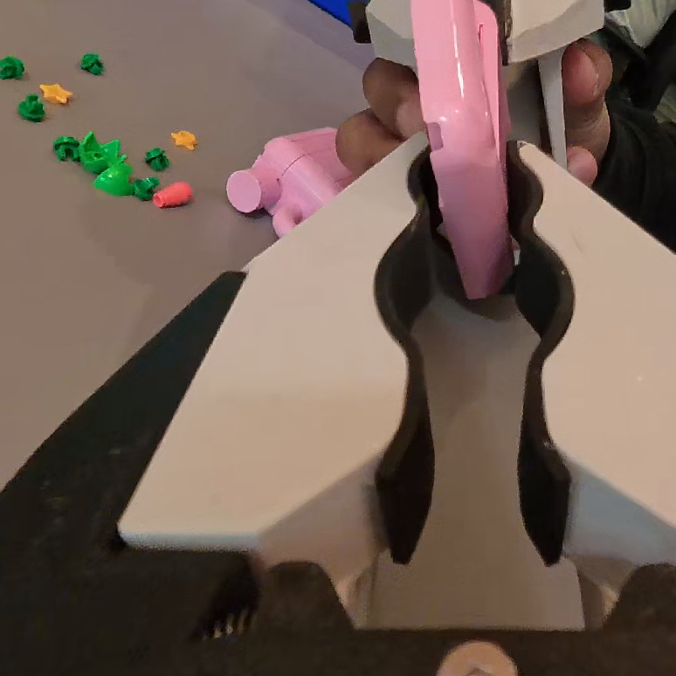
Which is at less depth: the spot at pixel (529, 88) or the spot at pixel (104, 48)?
the spot at pixel (529, 88)
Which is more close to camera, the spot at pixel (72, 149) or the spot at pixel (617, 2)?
the spot at pixel (617, 2)
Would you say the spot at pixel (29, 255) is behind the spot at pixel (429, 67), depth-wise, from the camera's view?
yes
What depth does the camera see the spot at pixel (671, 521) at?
6 centimetres
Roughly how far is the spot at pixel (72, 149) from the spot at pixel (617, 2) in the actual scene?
19 centimetres
